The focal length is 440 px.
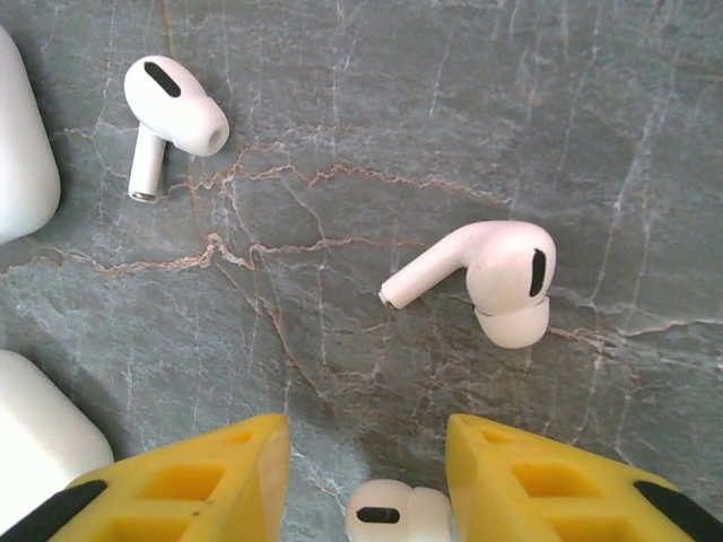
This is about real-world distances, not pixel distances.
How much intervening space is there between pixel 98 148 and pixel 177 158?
2.7cm

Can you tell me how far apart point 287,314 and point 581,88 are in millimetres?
75

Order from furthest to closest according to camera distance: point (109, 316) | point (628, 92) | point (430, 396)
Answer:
point (109, 316) > point (430, 396) > point (628, 92)

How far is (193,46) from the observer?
0.330 feet

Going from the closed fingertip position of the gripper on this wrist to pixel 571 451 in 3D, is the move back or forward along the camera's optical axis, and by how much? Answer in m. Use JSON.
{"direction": "back", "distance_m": 0.021}

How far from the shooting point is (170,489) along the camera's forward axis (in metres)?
0.071

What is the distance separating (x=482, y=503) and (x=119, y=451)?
0.113 m

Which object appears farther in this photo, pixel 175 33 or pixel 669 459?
pixel 175 33

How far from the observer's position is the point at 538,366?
0.085m

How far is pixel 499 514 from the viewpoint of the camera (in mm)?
60

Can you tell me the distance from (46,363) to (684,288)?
0.552 feet

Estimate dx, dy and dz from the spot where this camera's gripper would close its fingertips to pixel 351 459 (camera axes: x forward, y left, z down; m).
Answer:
(0.010, 0.004, 0.010)

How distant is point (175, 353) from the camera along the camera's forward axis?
0.385 feet

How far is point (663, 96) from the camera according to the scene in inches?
2.81

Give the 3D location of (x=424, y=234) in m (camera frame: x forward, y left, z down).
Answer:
(0.089, -0.012, -0.007)

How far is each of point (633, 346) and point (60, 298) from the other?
0.148m

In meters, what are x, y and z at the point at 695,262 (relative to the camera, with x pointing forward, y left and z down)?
(0.074, -0.055, -0.001)

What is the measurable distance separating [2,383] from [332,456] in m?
0.097

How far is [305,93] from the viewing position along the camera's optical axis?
0.093m

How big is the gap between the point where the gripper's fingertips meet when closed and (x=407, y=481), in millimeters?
17

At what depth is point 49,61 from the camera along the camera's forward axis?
4.60 inches

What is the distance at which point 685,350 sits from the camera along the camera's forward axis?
76 mm

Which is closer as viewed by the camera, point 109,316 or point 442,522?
point 442,522

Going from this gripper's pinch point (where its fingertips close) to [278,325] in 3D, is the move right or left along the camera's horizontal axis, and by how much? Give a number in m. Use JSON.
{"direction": "left", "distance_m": 0.021}

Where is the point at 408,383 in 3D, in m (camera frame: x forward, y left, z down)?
(0.095, -0.009, 0.025)

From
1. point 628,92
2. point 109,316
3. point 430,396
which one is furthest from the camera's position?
point 109,316
